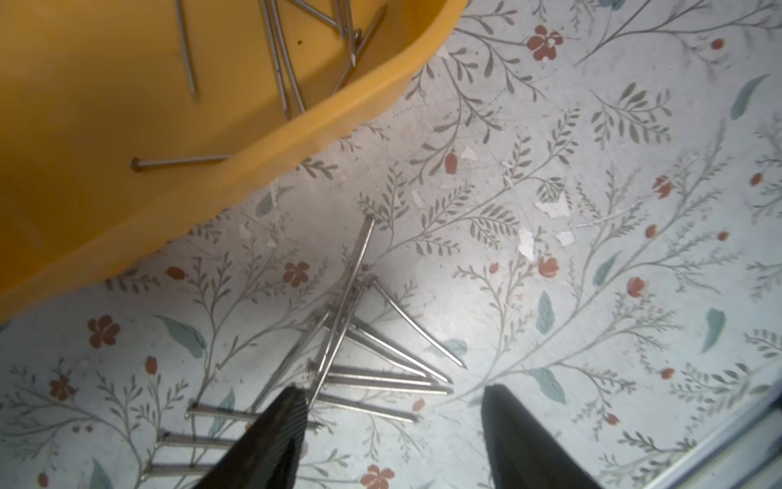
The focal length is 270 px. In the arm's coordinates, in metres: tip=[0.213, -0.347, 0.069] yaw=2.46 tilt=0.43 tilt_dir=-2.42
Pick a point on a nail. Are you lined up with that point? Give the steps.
Nail: pixel (378, 287)
Going straight down, the gripper lands at: (382, 336)
Gap right in the picture ≈ -0.002 m
Gap up in the picture ≈ 0.027 m
Picture right, in the arm's axes = (cos(yaw), sin(yaw)) = (cos(2.46), sin(2.46)) = (-0.777, 0.630)
Picture up, in the arm's axes = (-sin(yaw), cos(yaw)) = (-0.630, -0.777)
Move = gap right × picture right + gap up × picture up = -0.002 × (-0.777, 0.630) + 0.027 × (-0.630, -0.777) = (-0.015, -0.022) m
New position = tip + move = (0.213, -0.347) + (-0.015, -0.022) = (0.198, -0.369) m
Length of the move = √((-0.015)² + (-0.022)²) = 0.027 m
Lined up (within 0.02 m)? 0.027 ≥ 0.02, so no
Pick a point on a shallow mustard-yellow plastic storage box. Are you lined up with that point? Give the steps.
Shallow mustard-yellow plastic storage box: pixel (96, 102)
Going straight down, the gripper lands at: (382, 336)
Gap right in the picture ≈ -0.137 m
Gap up in the picture ≈ 0.113 m
Picture right, in the arm's axes = (cos(yaw), sin(yaw)) = (cos(2.46), sin(2.46)) = (-0.777, 0.630)
Picture up, in the arm's axes = (-sin(yaw), cos(yaw)) = (-0.630, -0.777)
Move = gap right × picture right + gap up × picture up = -0.137 × (-0.777, 0.630) + 0.113 × (-0.630, -0.777) = (0.035, -0.174) m
New position = tip + move = (0.213, -0.347) + (0.035, -0.174) = (0.248, -0.521) m
Length of the move = √(0.035² + (-0.174)²) = 0.177 m
Lined up (within 0.02 m)? 0.177 ≥ 0.02, so no
